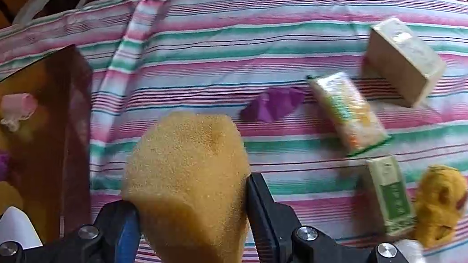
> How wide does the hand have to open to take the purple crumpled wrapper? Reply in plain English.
It's about 3.4 centimeters across.
